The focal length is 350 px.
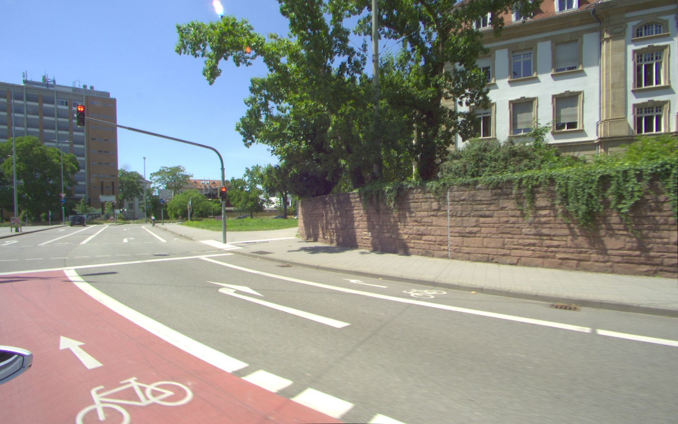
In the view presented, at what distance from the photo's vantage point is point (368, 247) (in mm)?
14159

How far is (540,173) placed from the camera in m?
9.17

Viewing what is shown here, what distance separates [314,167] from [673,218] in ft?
45.3

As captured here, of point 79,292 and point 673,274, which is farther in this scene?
point 673,274

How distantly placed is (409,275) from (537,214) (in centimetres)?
382

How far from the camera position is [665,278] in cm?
767

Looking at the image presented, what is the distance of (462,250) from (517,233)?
1.74 meters

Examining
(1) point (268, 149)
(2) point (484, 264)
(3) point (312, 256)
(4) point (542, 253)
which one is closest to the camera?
(4) point (542, 253)

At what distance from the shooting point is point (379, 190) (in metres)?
13.3

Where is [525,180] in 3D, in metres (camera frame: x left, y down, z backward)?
(-5.00, -0.98, -9.29)

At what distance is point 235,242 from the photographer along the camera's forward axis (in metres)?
19.9

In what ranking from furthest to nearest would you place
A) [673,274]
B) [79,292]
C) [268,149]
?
[268,149] > [673,274] > [79,292]

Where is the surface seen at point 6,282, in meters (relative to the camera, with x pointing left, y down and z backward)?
(7.81, 1.44, -8.12)

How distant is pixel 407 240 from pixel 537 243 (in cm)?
424

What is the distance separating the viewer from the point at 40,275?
9.19 meters

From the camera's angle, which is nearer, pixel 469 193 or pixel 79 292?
pixel 79 292

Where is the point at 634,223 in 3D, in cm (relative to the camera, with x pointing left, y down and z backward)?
(-675, 12, -794)

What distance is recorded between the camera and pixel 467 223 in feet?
34.9

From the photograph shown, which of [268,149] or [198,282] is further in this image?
[268,149]

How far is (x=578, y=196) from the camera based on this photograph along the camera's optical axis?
8.47m

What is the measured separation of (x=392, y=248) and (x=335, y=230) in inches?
165

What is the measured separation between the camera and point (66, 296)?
22.3 feet

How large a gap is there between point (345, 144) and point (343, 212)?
295 centimetres
